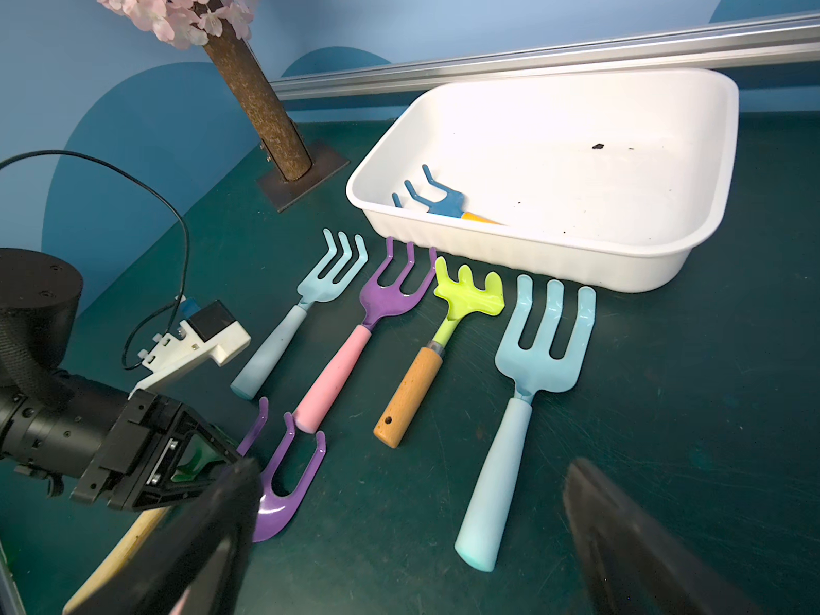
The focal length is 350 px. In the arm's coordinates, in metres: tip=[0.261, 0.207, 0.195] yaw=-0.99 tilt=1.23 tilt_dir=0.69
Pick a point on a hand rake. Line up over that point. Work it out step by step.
Hand rake: pixel (437, 201)
Spot straight below the gripper: (487, 579)
Error right in the image ≈ -0.006 m
Error up in the image ≈ 0.377 m
Image right, in the arm's axes = (cos(yaw), sin(yaw)) = (cos(-0.99), sin(-0.99)) = (0.549, -0.836)
Image up, in the arm's axes = (-sin(yaw), cos(yaw)) = (0.836, 0.549)
Move = error right * image right + error up * image up = -0.006 * (0.549, -0.836) + 0.377 * (0.836, 0.549) = (0.312, 0.212) m
New position = tip + move = (0.261, 0.207) + (0.312, 0.212) = (0.573, 0.419) m
Distance to move = sqrt(0.312^2 + 0.212^2) = 0.377 m
Lined up to begin with (within 0.02 m)? 0.377 >= 0.02, so no
